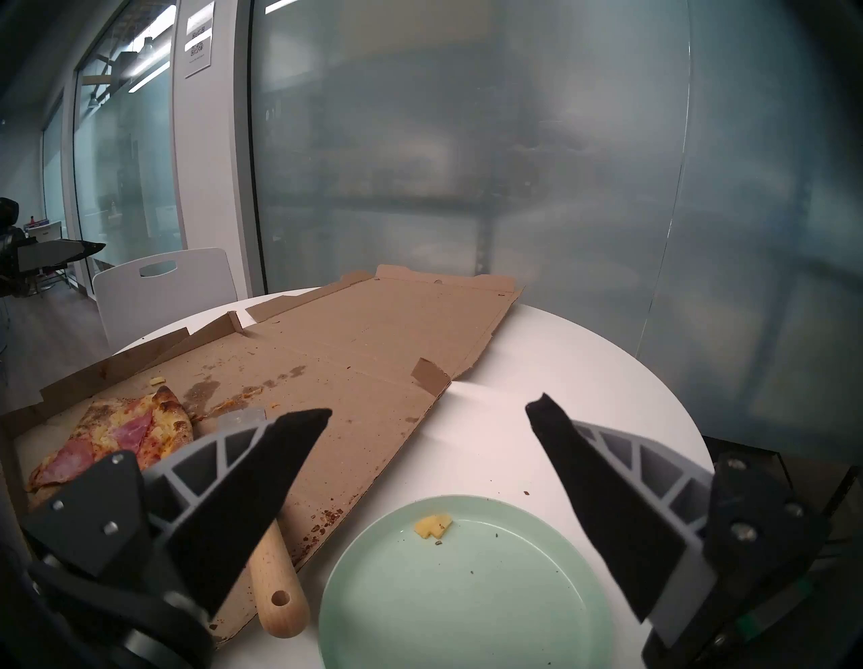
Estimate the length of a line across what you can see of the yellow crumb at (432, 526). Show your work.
Physical size ~ 2.8 cm
Edges: (414, 526), (449, 526)
Apparent size = 449 - 414 = 35 px
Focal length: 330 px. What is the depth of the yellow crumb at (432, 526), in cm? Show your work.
Depth = focal length * physical size / apparent size = 330 * 2.8 / 35 = 26.4 cm
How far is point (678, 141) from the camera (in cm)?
58.8
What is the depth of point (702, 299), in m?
0.666
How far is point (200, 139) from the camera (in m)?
1.138
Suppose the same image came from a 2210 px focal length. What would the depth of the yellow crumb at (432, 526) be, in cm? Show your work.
Depth = focal length * physical size / apparent size = 2210 * 2.8 / 35 = 176.8 cm
